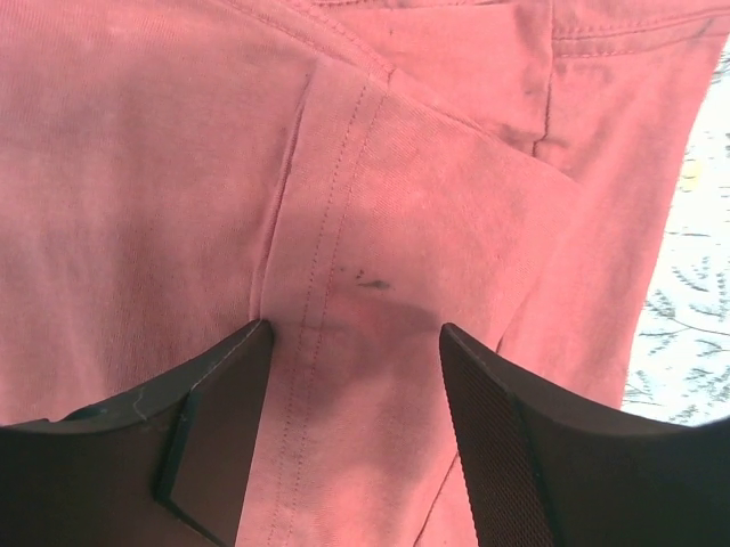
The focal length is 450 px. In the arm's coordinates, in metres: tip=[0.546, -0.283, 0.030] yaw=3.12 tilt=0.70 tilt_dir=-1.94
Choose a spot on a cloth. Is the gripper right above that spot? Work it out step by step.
Cloth: at (361, 176)
Where the gripper would land: (350, 330)
Gap right in the picture ≈ 0.003 m
Gap up in the picture ≈ 0.051 m
Picture right, in the arm's axes = (cos(yaw), sin(yaw)) = (cos(3.12), sin(3.12)) = (-1.000, 0.022)
Picture up, in the arm's axes = (-sin(yaw), cos(yaw)) = (-0.022, -1.000)
Move = gap right * picture right + gap up * picture up = 0.003 * (-1.000, 0.022) + 0.051 * (-0.022, -1.000) = (-0.004, -0.051) m
Goal = tip + move = (0.546, -0.283) + (-0.004, -0.051) = (0.542, -0.334) m
Length of the move = sqrt((-0.004)^2 + (-0.051)^2) = 0.051 m
Lined up (within 0.02 m)? 0.051 >= 0.02, so no
